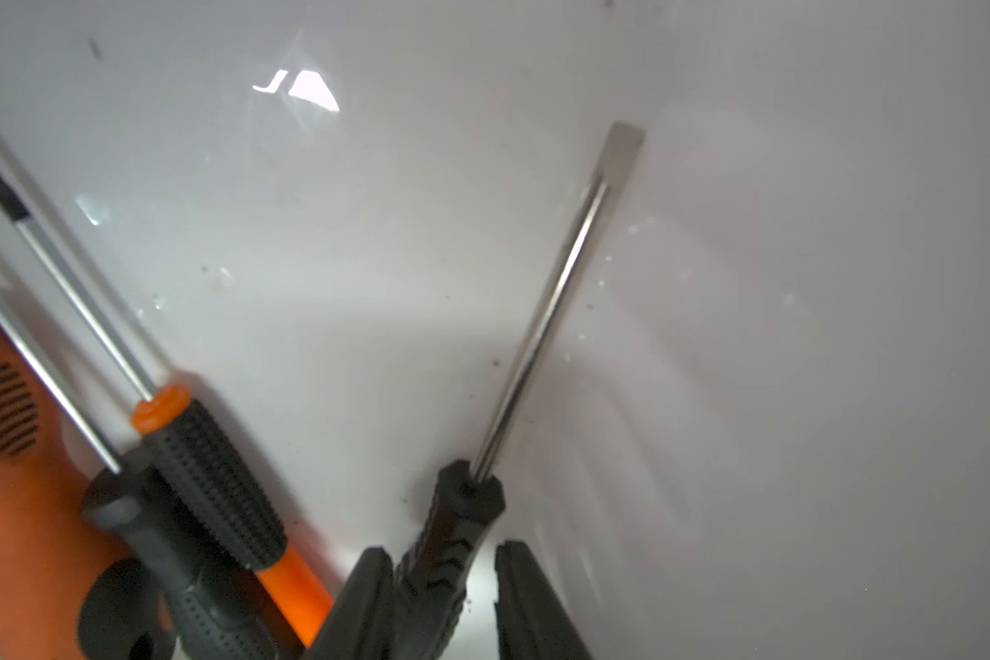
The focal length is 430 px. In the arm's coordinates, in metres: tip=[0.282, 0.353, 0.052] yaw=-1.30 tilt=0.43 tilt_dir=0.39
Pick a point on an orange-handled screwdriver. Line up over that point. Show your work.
Orange-handled screwdriver: at (0, 467)
Spot straight below the gripper: (447, 552)
Offset right in the image: about -0.089 m
Offset up in the image: about 0.024 m
Image right, in the arm's axes = (cos(yaw), sin(yaw)) = (cos(-1.30), sin(-1.30)) = (0.267, -0.964)
Image up, in the arm's axes = (-sin(yaw), cos(yaw)) = (0.964, 0.267)
Move = offset right * image right + offset up * image up = -0.089 * (0.267, -0.964) + 0.024 * (0.964, 0.267) = (-0.001, 0.092) m
New position = tip + move = (0.282, 0.353) + (-0.001, 0.092) = (0.281, 0.445) m
Length of the move = sqrt((-0.001)^2 + 0.092^2) = 0.092 m
Lined up already (within 0.02 m)? 0.092 >= 0.02, so no
